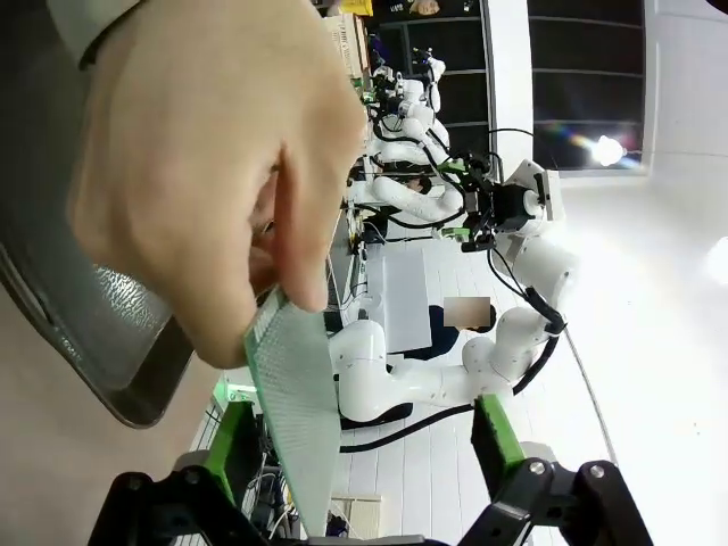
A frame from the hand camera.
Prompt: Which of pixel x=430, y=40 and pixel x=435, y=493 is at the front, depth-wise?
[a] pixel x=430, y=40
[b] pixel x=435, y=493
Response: b

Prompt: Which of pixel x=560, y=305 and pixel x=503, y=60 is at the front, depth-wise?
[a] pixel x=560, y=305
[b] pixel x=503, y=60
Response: a

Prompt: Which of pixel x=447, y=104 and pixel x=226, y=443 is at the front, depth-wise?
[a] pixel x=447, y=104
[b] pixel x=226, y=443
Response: b

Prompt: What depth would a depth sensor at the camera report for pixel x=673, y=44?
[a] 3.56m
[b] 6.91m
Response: a

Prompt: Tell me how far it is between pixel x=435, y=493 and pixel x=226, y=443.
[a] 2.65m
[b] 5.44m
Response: a

